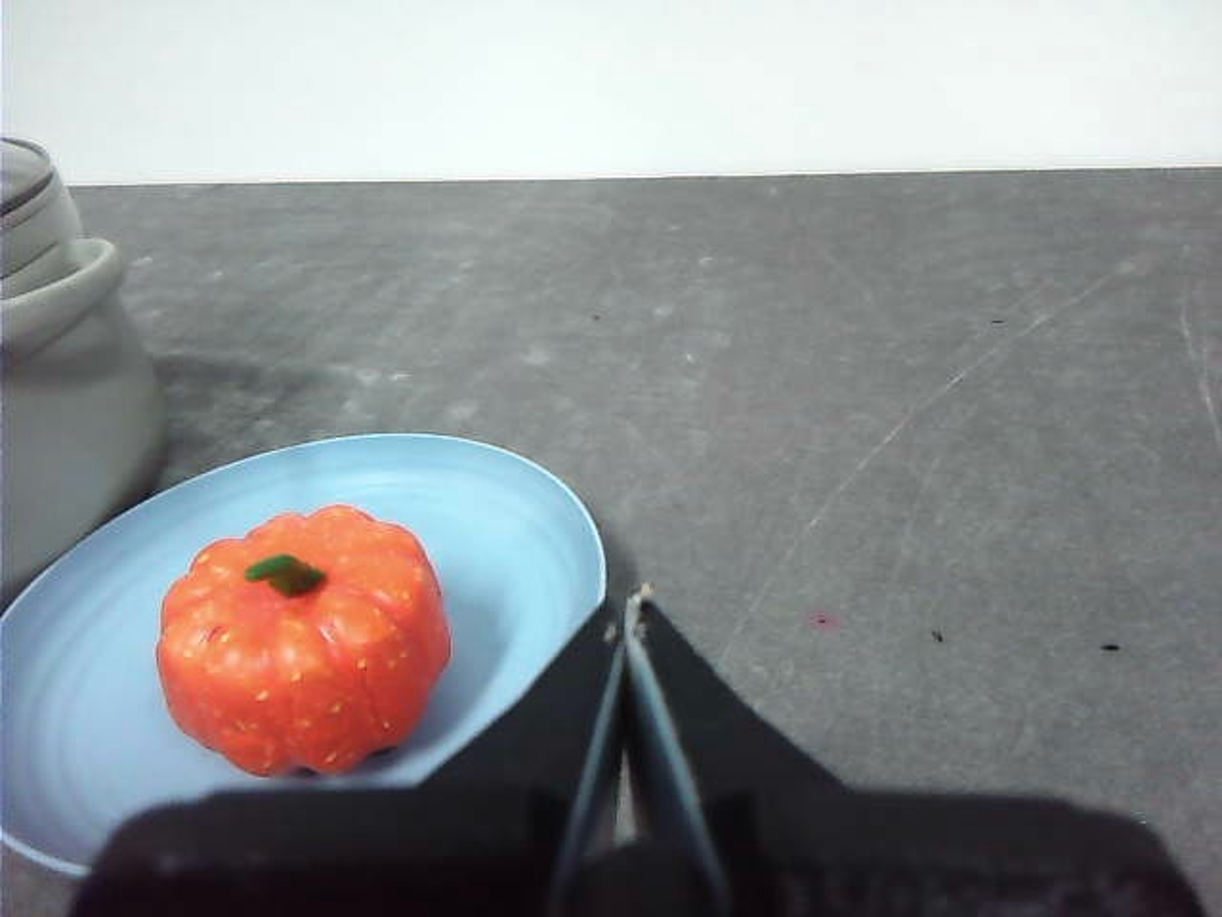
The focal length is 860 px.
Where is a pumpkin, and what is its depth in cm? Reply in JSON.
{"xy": [302, 640], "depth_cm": 22.6}
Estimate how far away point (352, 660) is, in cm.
22.7
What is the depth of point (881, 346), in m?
0.452
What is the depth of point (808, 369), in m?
0.438
